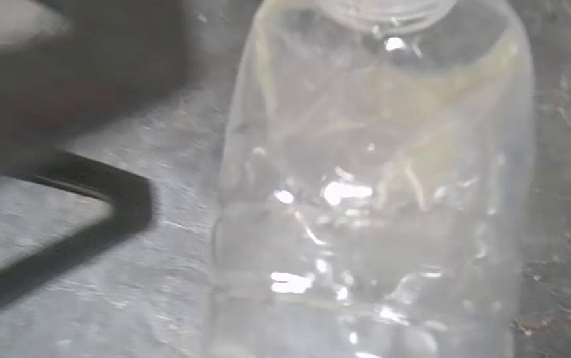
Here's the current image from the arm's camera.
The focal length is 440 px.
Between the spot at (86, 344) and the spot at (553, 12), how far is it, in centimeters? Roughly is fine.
Somewhere around 30 centimeters.
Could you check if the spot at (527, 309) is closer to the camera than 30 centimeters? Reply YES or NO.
YES
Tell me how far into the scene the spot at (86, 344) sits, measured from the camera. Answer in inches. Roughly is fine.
I'd estimate 11 inches.
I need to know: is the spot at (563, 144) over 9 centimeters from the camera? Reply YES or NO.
YES
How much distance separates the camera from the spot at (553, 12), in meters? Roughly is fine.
It's about 0.21 meters away.
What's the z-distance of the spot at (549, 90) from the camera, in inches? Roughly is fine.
Its depth is about 8 inches.
